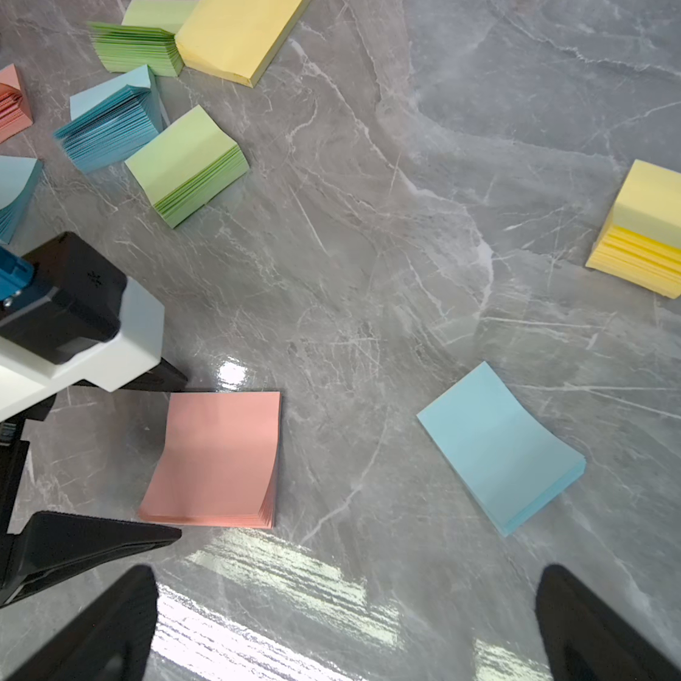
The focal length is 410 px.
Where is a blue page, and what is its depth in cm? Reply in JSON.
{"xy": [515, 464], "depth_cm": 22.0}
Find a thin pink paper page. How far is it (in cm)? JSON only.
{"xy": [215, 470], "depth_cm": 25.8}
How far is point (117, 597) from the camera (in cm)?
8.2
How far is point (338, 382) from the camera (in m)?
0.267
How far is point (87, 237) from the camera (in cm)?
33.3
